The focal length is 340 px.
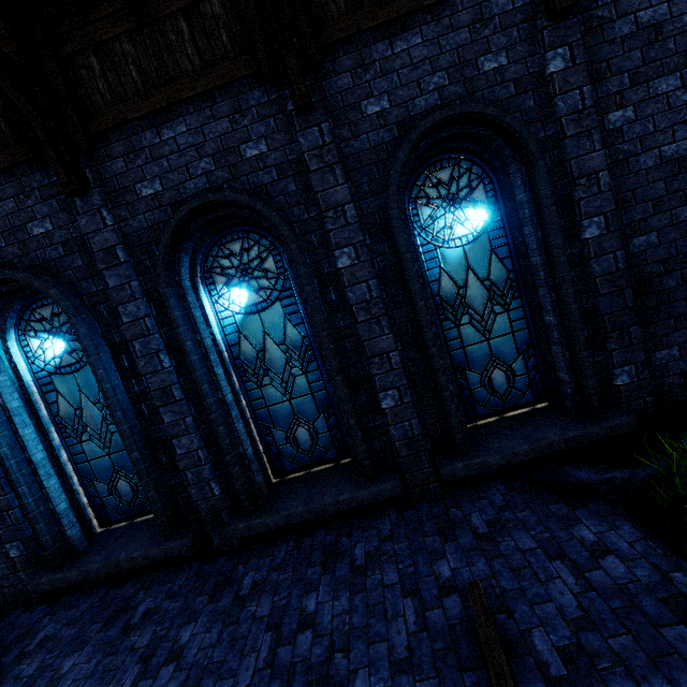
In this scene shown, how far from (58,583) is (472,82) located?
8562mm

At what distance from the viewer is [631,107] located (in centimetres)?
405

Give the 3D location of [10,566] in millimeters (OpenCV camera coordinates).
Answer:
(-5117, 3419, 5273)

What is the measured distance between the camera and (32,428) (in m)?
5.04

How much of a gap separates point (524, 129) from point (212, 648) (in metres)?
6.59

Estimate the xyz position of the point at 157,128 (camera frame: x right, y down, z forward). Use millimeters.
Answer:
(-2309, -2668, 4258)

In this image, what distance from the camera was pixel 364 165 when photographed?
4242mm

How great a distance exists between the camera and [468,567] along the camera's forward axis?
360cm

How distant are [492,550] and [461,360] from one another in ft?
7.71

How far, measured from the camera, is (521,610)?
3020 millimetres

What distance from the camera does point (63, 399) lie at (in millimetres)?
5254

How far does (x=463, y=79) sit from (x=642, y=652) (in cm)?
562

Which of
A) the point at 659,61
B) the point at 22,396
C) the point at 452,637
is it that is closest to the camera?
the point at 452,637

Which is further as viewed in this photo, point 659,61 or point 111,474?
point 111,474

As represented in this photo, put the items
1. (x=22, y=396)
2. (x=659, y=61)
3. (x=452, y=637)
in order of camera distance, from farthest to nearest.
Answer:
(x=22, y=396), (x=659, y=61), (x=452, y=637)

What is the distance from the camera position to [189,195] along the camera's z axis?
4367mm

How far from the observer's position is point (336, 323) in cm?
455

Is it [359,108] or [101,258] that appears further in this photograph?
[101,258]

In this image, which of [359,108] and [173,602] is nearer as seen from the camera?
[359,108]

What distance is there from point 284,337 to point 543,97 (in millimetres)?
4385

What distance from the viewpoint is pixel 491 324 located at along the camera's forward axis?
4867mm

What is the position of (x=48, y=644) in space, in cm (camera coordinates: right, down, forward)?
(-380, 388, 443)

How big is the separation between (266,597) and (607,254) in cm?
583
